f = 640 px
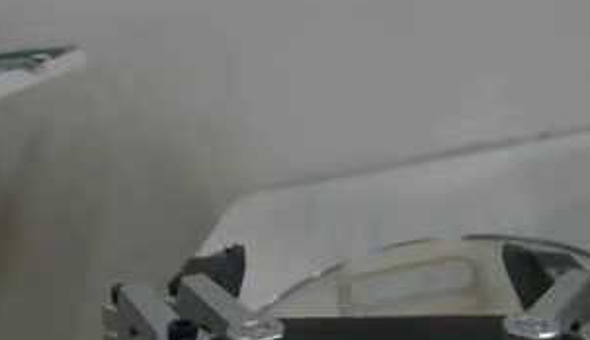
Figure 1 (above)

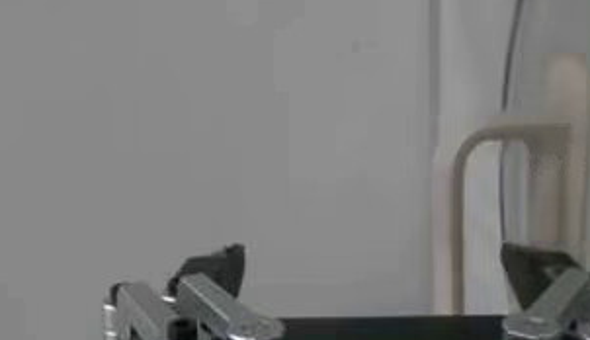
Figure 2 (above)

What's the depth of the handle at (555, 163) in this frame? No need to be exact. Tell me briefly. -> Its depth is about 8 in.
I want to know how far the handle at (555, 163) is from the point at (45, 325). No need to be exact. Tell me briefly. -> About 22 in, straight-line.
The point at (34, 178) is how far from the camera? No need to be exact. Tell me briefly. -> I'd say 23 in.
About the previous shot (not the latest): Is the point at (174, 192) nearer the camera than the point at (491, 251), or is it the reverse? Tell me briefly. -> Going with the point at (491, 251).
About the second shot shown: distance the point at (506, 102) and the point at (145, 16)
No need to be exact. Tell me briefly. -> Around 13 in.
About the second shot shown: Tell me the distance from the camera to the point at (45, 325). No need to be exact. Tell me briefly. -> It's about 25 in away.
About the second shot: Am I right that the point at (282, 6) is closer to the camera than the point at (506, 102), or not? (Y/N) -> N
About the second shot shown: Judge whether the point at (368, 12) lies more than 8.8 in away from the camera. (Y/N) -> Y
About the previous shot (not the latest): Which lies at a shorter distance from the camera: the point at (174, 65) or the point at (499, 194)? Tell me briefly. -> That would be the point at (499, 194).
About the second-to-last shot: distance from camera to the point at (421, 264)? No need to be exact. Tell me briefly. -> It's about 15 in away.
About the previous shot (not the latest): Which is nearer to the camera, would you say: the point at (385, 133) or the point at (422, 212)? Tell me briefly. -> The point at (422, 212) is closer.
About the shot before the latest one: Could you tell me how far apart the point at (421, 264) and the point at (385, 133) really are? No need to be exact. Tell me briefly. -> Approximately 14 in.
